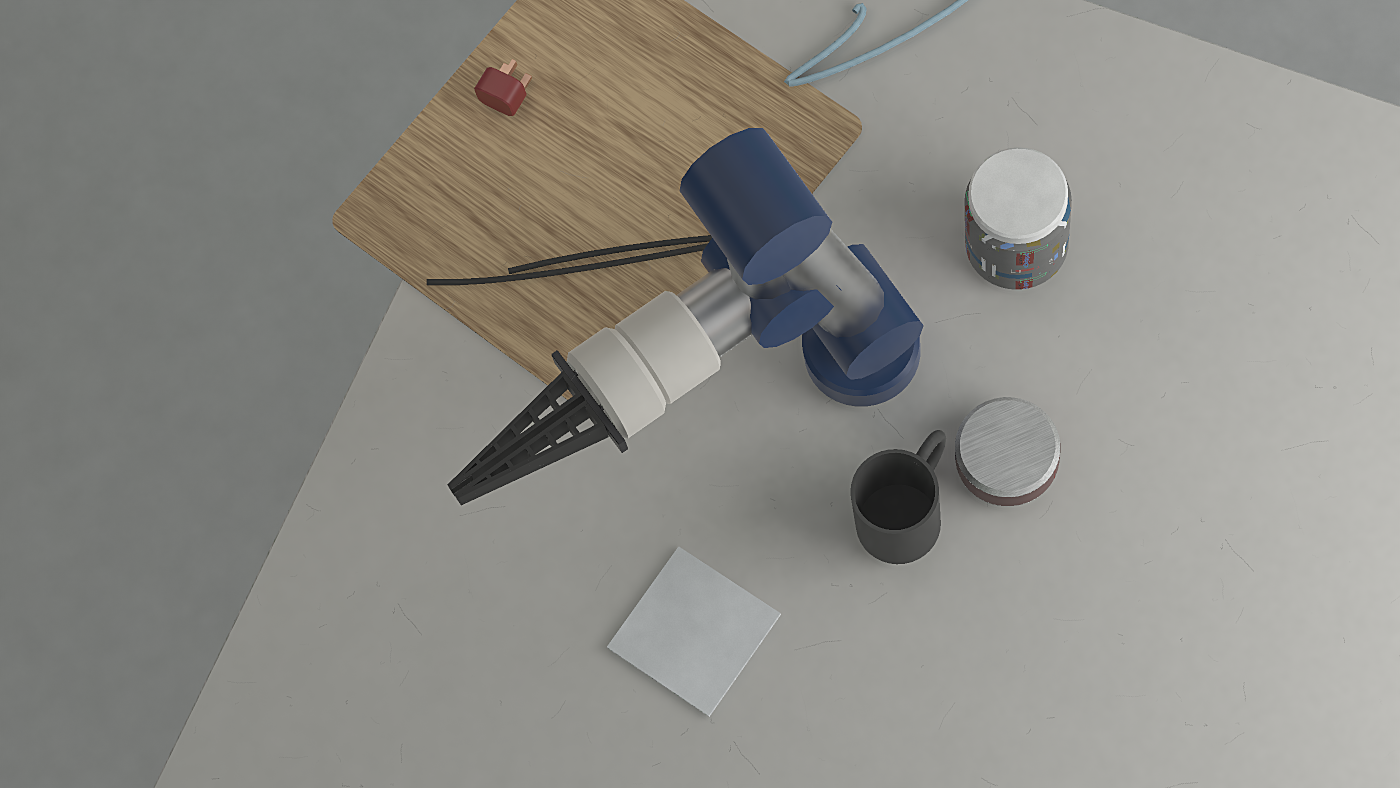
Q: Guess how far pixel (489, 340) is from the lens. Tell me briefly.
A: That's 7.6 feet.
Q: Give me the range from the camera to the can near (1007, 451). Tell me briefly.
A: About 7.3 feet.
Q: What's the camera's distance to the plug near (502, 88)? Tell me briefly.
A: Around 7.8 feet.
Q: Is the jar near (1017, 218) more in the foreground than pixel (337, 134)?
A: Yep
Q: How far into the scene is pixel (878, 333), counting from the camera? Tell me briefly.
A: Somewhere near 7.1 feet.
